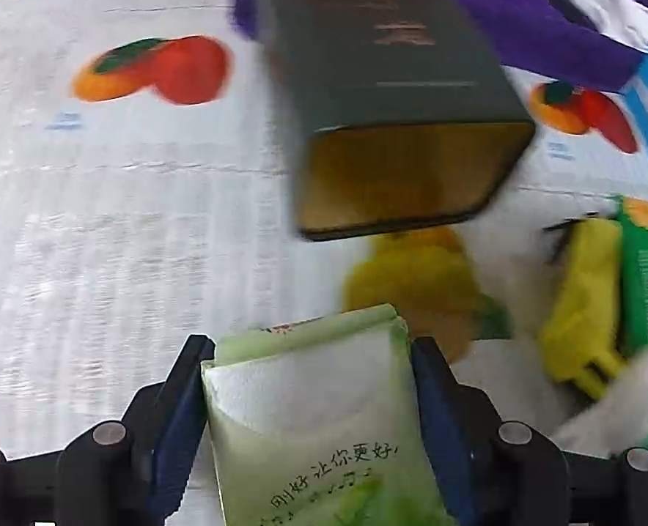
the small green-and-white soft tissue pack located at (328,462) or the fruit-printed bed cover located at (26,193) in front: the small green-and-white soft tissue pack
the dark green rectangular tin located at (385,89) depth from viewpoint: 12 centimetres
closer to viewer the spot at pixel (632,225) vs the spot at pixel (561,74): the spot at pixel (632,225)
